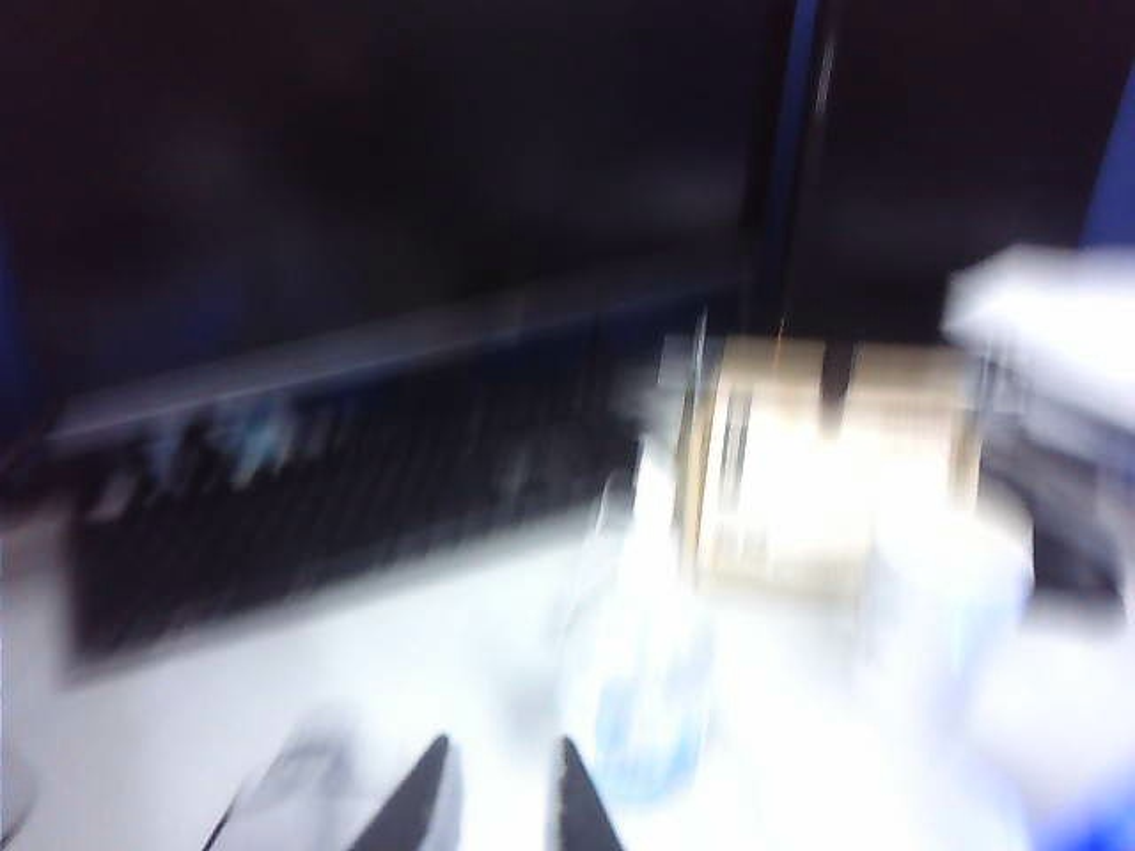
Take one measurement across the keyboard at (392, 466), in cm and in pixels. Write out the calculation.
True span: about 42.2 cm
Edge pixels: (72, 569), (608, 397)
Apparent span = sqrt((608 - 72)^2 + (569 - 397)^2) = 563 px
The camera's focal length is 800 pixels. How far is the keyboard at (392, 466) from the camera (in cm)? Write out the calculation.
Depth = focal length * true span / apparent span = 800 * 42.2 / 563 = 60.0 cm
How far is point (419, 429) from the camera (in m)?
0.66
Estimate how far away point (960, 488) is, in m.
0.56
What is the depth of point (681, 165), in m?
0.69
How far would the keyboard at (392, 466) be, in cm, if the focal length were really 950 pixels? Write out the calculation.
Depth = focal length * true span / apparent span = 950 * 42.2 / 563 = 71.2 cm
